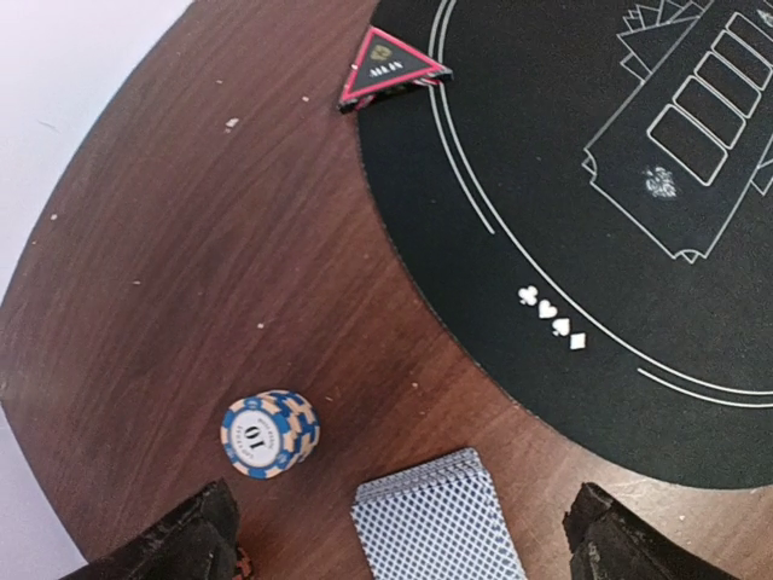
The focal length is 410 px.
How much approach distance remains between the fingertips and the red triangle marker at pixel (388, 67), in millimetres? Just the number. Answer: 184
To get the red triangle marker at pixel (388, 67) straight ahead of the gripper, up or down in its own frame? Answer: up
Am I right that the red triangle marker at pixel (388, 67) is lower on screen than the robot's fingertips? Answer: no
